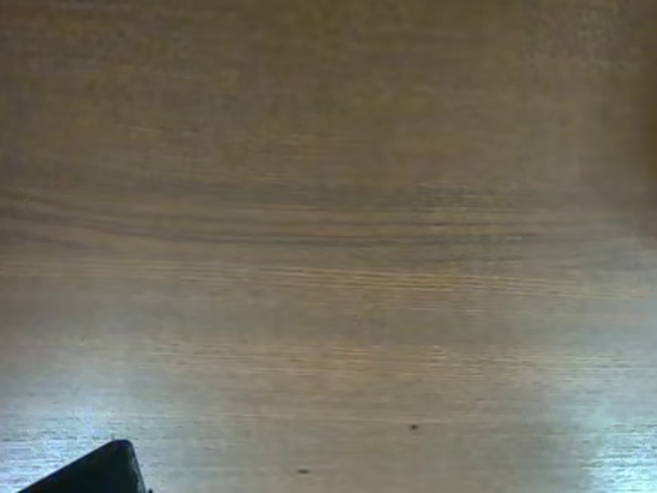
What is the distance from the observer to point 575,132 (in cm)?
29.9

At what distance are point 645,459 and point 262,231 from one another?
284 millimetres

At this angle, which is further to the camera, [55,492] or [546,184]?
[546,184]

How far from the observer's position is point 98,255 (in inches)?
13.15

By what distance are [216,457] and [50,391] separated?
0.104m

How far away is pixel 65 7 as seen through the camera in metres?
0.312

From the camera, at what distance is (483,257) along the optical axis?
316 millimetres

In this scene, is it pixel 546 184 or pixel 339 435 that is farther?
pixel 339 435

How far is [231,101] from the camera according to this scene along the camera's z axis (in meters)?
0.313

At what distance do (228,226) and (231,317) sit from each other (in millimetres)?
53

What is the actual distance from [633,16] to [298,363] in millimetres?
273

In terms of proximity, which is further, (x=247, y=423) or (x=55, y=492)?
(x=247, y=423)

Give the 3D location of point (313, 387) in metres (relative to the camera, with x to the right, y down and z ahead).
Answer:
(-0.008, 0.086, 0.338)

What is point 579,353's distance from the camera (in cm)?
32.1

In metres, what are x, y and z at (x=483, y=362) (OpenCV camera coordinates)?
(0.095, 0.071, 0.327)

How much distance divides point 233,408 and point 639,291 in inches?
10.09

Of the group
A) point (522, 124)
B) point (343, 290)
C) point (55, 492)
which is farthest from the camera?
point (343, 290)

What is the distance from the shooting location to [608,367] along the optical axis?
321 mm

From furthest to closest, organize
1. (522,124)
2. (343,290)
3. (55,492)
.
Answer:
(343,290), (522,124), (55,492)

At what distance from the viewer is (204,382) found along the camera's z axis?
1.125ft

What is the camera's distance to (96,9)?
0.310m

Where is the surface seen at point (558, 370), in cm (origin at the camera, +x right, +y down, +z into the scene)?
(14.2, 7.7, 32.4)

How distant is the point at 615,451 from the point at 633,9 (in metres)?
0.267
